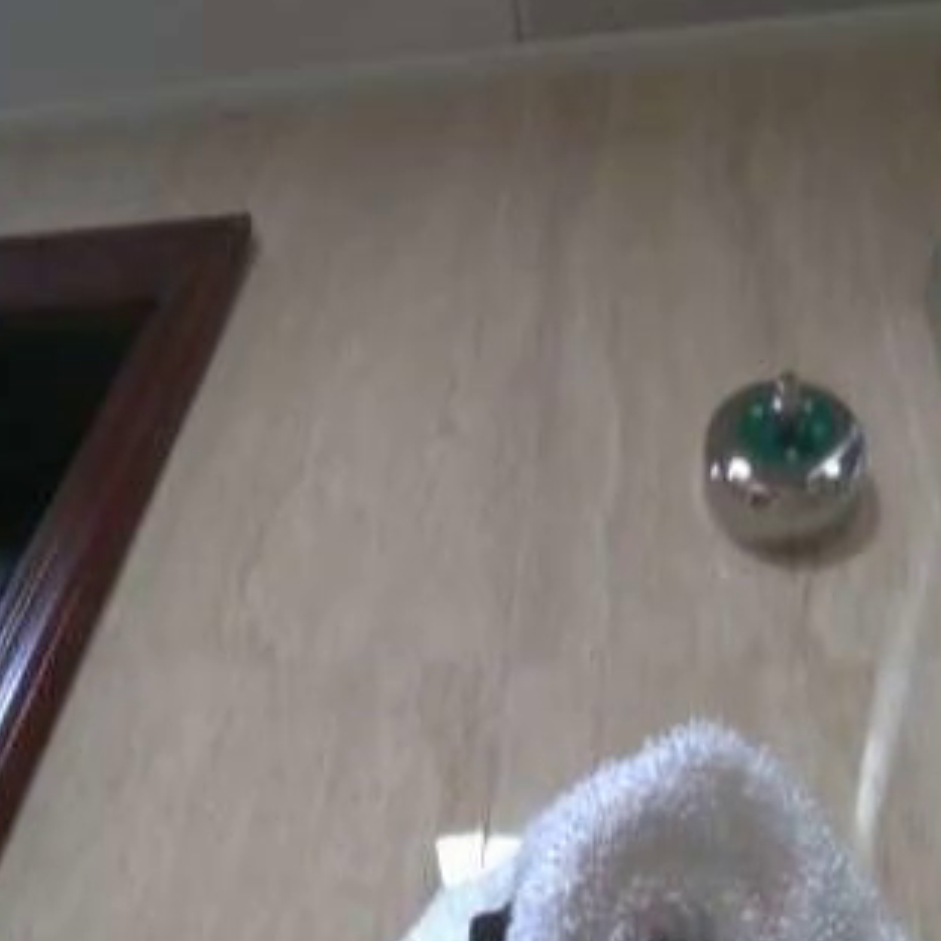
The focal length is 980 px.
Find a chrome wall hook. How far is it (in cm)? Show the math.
Pixel: (782, 461)
Edge pixels: (706, 461), (863, 461)
Size in pixels = 863 - 706 = 157 px
True size ≈ 8.2 cm
Distance = focal length × true size / size in pixels = 980 × 8.2 / 157 = 51.2 cm
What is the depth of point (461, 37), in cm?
87.1
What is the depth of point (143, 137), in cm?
91.0
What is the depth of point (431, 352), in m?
0.663
